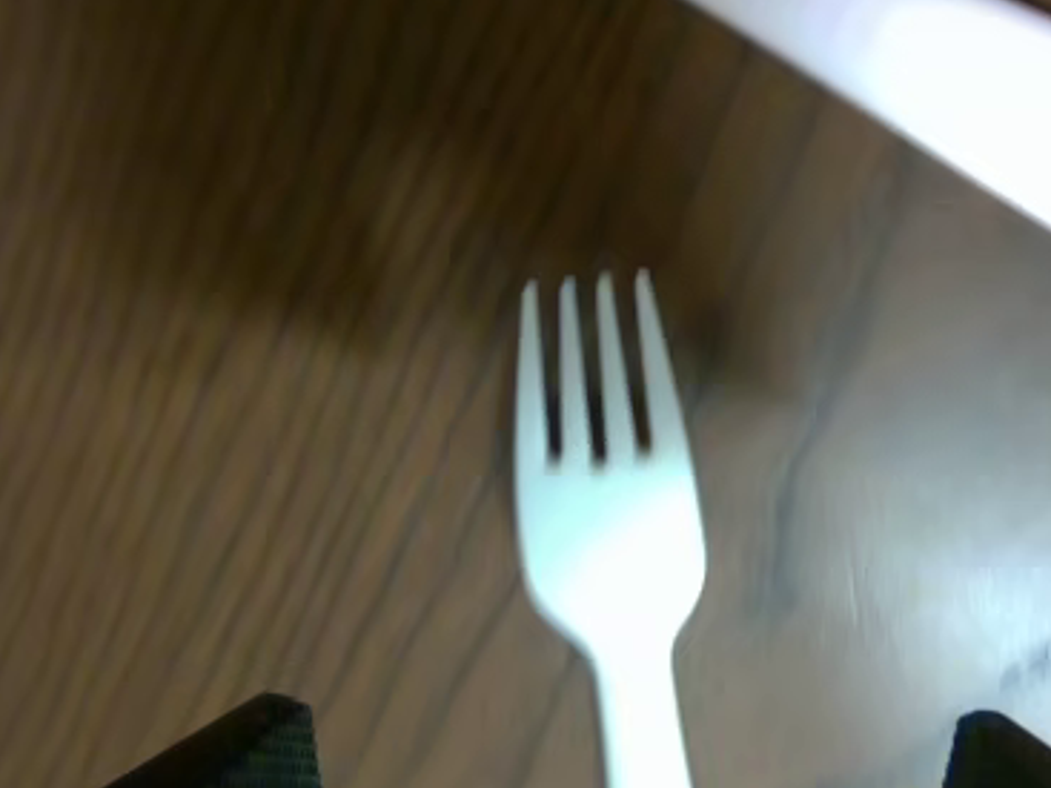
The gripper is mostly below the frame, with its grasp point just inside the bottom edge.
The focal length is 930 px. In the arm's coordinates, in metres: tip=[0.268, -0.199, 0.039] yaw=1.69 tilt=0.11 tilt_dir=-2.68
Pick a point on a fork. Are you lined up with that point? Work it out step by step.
Fork: at (611, 517)
Going straight down, the gripper lands at: (636, 582)
Offset right in the picture ≈ -0.003 m
Offset up in the picture ≈ 0.009 m
Picture right, in the arm's axes = (cos(yaw), sin(yaw)) = (cos(1.69), sin(1.69)) = (-0.119, 0.993)
Picture up, in the arm's axes = (-sin(yaw), cos(yaw)) = (-0.993, -0.119)
Move = offset right × picture right + offset up × picture up = -0.003 × (-0.119, 0.993) + 0.009 × (-0.993, -0.119) = (-0.009, -0.004) m
Goal = tip + move = (0.268, -0.199) + (-0.009, -0.004) = (0.259, -0.203) m
Length of the move = √((-0.009)² + (-0.004)²) = 0.010 m
Lined up (within 0.02 m)? 0.010 < 0.02, so yes
